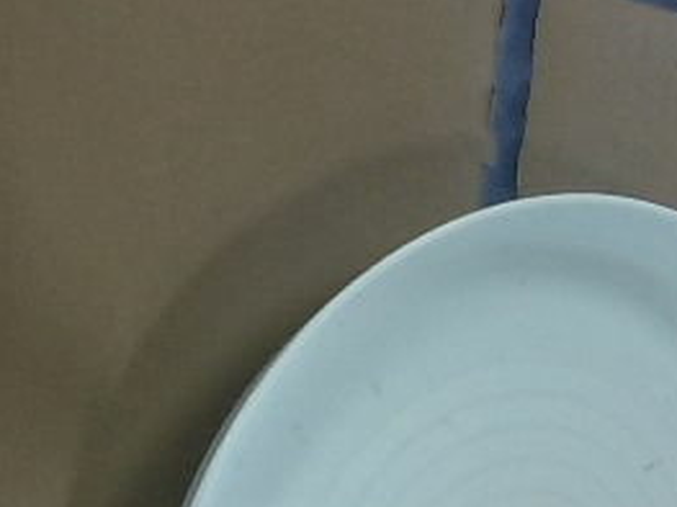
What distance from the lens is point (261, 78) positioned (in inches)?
8.91

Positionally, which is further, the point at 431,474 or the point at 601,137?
the point at 601,137

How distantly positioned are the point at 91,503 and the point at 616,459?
12.0cm

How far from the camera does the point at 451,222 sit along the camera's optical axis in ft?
0.751

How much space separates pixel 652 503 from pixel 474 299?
0.070m

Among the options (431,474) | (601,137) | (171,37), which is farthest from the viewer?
(601,137)

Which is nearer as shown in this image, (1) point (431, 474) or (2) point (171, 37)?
(2) point (171, 37)

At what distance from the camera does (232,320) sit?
22.4 centimetres

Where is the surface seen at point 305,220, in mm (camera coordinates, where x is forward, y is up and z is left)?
(231, 6, 7)

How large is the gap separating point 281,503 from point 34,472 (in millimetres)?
48

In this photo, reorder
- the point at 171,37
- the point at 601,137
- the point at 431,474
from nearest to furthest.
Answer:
the point at 171,37
the point at 431,474
the point at 601,137

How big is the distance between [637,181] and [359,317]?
84 mm

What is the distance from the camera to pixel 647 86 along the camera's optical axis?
0.903ft

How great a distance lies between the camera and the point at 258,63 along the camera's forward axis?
0.741 feet

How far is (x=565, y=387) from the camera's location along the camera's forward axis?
0.261m

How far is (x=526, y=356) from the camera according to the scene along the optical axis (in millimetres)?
255

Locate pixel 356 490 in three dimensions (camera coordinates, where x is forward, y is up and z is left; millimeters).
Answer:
(235, -46, -3)

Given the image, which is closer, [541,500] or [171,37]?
[171,37]

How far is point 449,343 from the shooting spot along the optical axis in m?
0.244

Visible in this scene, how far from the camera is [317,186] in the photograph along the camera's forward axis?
0.233 metres

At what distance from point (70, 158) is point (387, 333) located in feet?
0.229

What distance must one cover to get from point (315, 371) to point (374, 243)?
3.1 centimetres

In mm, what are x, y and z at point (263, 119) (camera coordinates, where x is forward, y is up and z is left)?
(226, 25, 14)
